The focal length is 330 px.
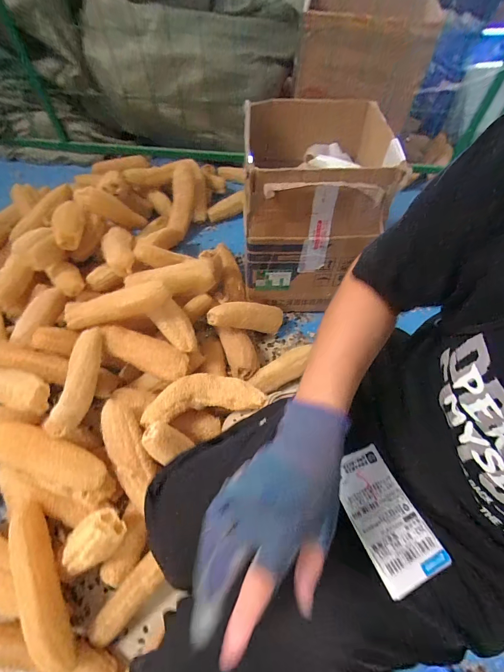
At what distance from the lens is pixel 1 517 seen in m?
0.687

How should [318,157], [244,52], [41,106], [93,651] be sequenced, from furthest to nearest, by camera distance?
1. [41,106]
2. [244,52]
3. [318,157]
4. [93,651]

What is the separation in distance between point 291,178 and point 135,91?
95.3 centimetres

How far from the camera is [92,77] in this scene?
3.890ft

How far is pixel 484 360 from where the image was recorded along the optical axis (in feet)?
0.791

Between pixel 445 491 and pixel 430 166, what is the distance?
1.269 m

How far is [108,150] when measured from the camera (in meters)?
1.367

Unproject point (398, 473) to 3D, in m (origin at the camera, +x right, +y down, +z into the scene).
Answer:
(0.175, 0.164, 0.389)

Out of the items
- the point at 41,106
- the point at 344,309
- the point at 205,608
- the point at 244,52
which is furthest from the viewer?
the point at 41,106

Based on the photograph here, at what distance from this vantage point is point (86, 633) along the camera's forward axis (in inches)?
23.21

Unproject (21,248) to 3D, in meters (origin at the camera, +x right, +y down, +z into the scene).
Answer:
(-0.532, -0.201, 0.751)

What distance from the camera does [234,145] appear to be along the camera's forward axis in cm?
137.4

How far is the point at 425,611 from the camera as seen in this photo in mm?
322

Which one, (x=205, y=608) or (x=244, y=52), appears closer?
(x=205, y=608)

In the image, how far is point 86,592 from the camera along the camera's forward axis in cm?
62.6

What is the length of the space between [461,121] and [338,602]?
1.621 m

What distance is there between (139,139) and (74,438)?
126.3cm

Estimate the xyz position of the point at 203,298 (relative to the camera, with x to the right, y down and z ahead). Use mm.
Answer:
(-130, -99, 867)

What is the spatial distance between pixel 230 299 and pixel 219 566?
2.376 feet

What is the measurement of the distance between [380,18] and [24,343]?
3.947ft

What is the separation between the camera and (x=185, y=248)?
109.8 cm

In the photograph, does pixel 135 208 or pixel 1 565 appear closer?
pixel 1 565

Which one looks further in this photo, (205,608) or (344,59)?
(344,59)
